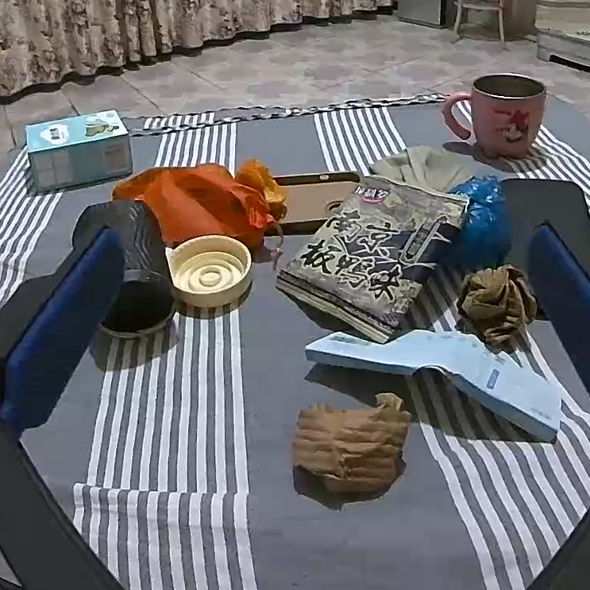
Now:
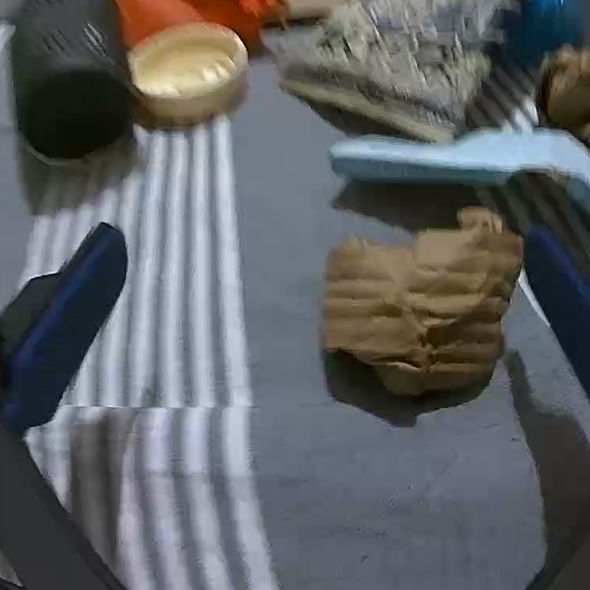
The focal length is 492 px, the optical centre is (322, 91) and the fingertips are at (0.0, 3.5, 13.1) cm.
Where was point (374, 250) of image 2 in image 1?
[324, 413]
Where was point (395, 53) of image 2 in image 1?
[356, 273]
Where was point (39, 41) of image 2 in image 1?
[113, 261]
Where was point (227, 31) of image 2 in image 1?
[238, 242]
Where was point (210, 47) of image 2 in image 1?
[225, 253]
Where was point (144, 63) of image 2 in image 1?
[177, 263]
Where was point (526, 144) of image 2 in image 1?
[435, 346]
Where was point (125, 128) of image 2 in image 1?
[167, 315]
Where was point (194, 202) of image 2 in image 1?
[214, 369]
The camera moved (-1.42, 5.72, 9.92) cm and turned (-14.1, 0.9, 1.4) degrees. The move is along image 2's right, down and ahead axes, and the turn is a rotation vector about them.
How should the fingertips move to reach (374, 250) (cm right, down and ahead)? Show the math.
Match in image 1: (324, 413)
Lens distortion: significant, but it mostly cancels in the depth
Without the rotation = (324, 413) rotated by (14.1, -0.9, -1.4) degrees = (322, 261)
Parallax in x = 322 − 374 = -52 px
Pixels from centre = 322 − 322 = 0 px
Depth = (focal length × move right − pixels from centre × move ahead) ÷ parallax = (492 × (-1.42) − 0 × 9.92) ÷ (-52) = (-698.64 − 0) ÷ (-52) = -698.64 ÷ (-52) = 13.4 cm
Right of the camera ≈ 1.5 cm
Down from the camera ≈ 4.5 cm
Offset = (right, down, depth) − fingertips = (1.5, 4.5, 13.4) − (0.0, 3.5, 13.1) = (1.5, 1.0, 0.3) cm
Would closing now pinch that exact spot? maybe
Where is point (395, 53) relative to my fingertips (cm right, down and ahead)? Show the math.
Match in image 1: (356, 273)
Lens distortion: too large to triangulate
Depth by eye ≈ 22.3 cm
Right of the camera = (x − centre x) × depth ÷ focal length = (395 − 322) × 22.3 ÷ 492 = 3.3 cm
Down from the camera = (y − centre y) × depth ÷ focal length = (53 − 91) × 22.3 ÷ 492 = -1.7 cm
Offset = (right, down, depth) − fingertips = (3.3, -1.7, 22.3) − (0.0, 3.5, 13.1) = (3.3, -5.2, 9.2) cm
Would closing now pinch that exact spot? no
